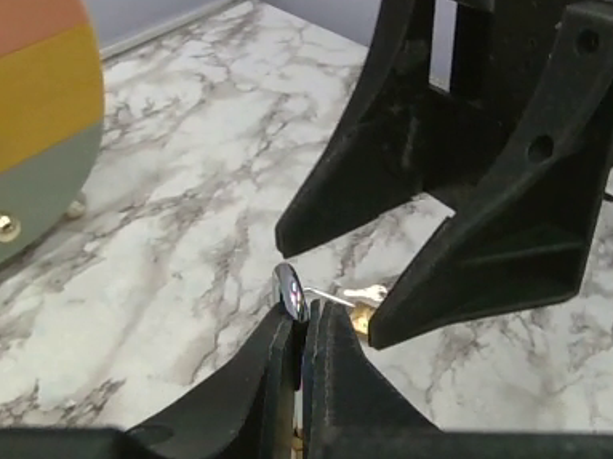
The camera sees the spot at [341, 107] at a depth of 28 inches.
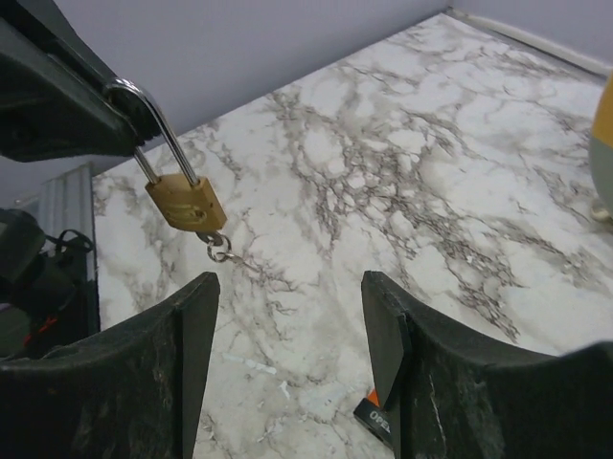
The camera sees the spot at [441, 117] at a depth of 21 inches.
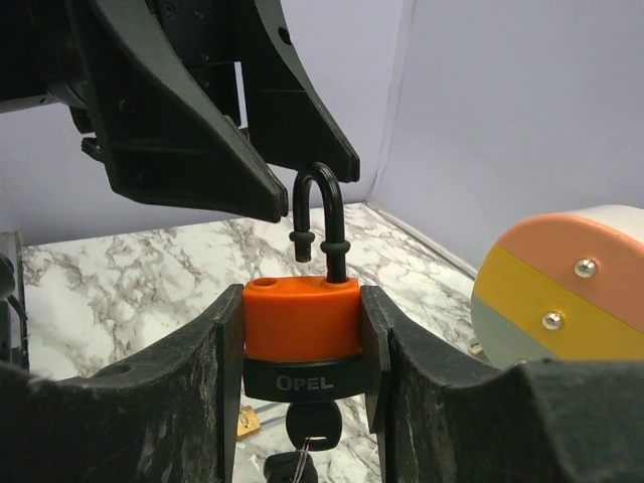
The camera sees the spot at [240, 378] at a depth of 5 inches.
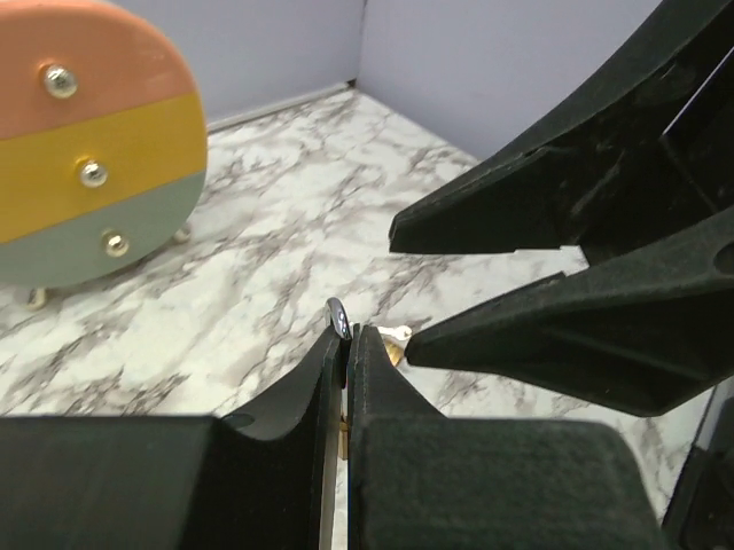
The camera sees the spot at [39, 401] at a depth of 14 inches.
